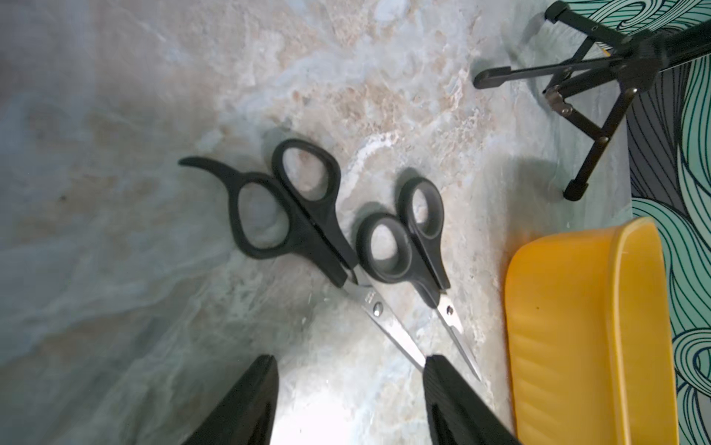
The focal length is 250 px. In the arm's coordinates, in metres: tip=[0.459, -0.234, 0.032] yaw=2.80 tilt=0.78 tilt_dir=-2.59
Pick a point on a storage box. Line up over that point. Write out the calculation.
Storage box: at (570, 330)
Going straight down, the gripper lands at: (326, 350)
Offset right in the picture ≈ 0.143 m
Offset up in the picture ≈ -0.002 m
Picture right, in the arm's axes = (cos(yaw), sin(yaw)) = (cos(2.80), sin(2.80)) = (-0.942, 0.335)
Picture up, in the arm's axes = (-sin(yaw), cos(yaw)) = (-0.335, -0.942)
Move = offset right × picture right + offset up × picture up = 0.143 × (-0.942, 0.335) + (-0.002) × (-0.335, -0.942) = (-0.134, 0.050) m
New position = tip + move = (0.459, -0.234) + (-0.134, 0.050) = (0.325, -0.184) m
Length of the move = √((-0.134)² + 0.050²) = 0.143 m
Lined up already (within 0.02 m)? 0.143 ≥ 0.02, so no
